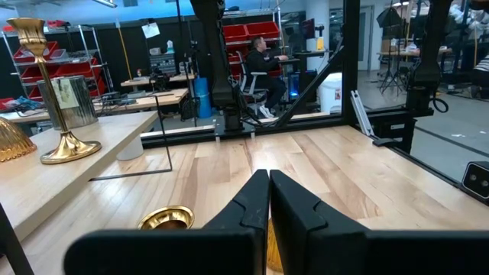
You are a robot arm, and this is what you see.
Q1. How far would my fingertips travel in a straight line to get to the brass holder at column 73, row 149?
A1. about 31.0cm

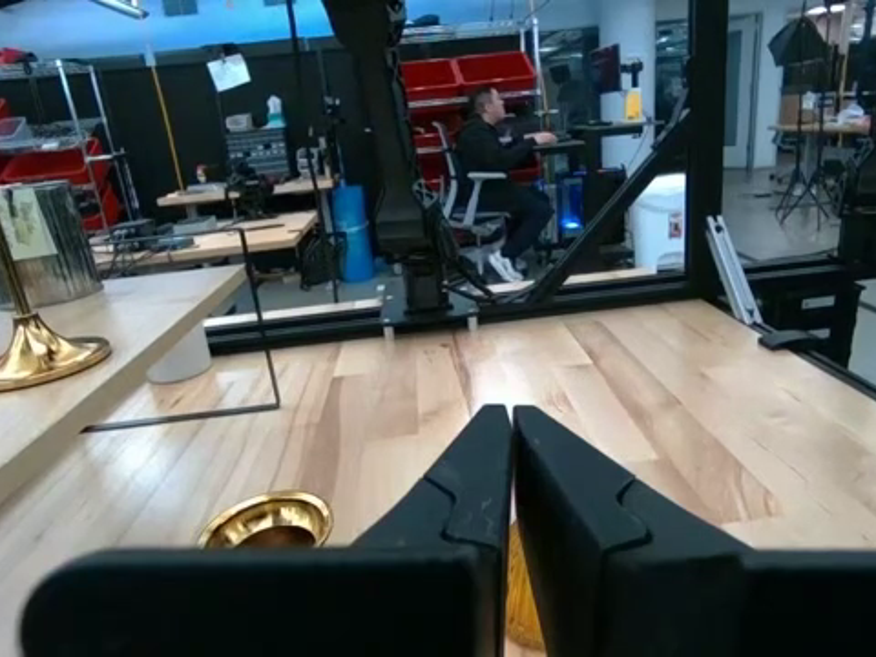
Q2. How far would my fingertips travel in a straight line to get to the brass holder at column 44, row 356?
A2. about 31.1cm

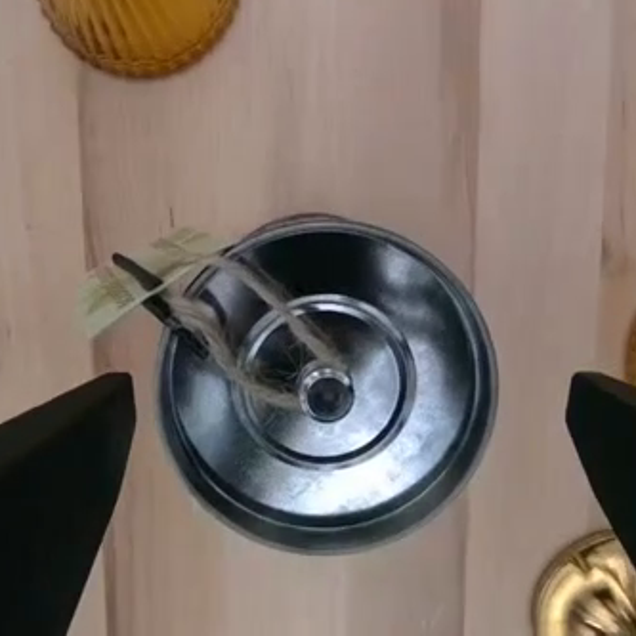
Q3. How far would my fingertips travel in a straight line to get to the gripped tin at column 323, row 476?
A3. about 3.3cm

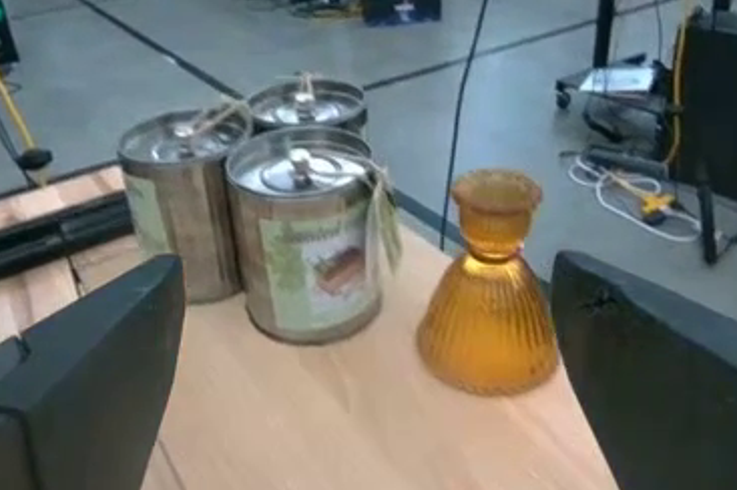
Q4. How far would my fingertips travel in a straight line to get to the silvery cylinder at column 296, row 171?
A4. about 21.0cm

